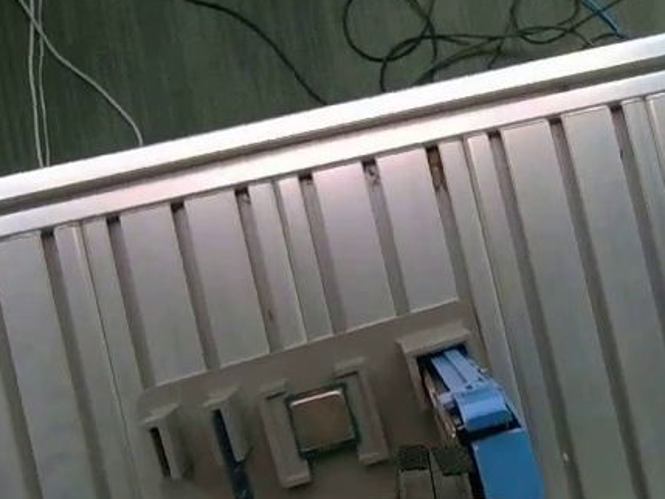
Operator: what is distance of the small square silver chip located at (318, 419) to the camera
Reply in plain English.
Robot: Roughly 35.7 cm from the viewpoint.
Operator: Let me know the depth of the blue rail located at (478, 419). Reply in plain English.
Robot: Depth: 20.9 cm.
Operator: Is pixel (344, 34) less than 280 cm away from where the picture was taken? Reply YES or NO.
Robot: YES
